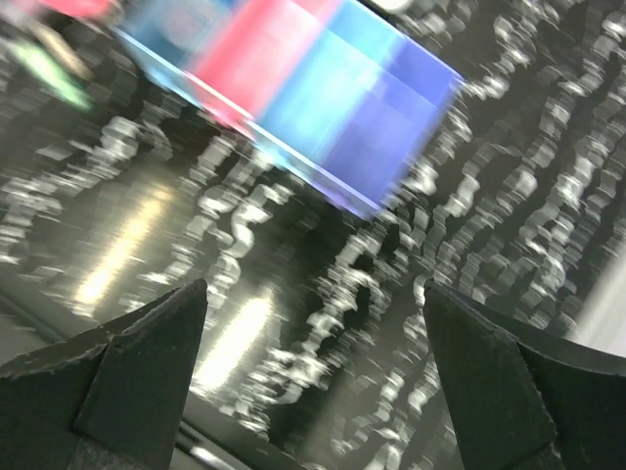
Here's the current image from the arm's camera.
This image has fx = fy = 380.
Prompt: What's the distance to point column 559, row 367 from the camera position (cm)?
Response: 6.7 cm

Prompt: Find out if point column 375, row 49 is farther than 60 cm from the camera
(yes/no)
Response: No

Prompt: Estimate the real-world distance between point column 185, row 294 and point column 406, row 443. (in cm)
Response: 39.9 cm

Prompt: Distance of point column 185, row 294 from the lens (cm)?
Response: 12.8 cm

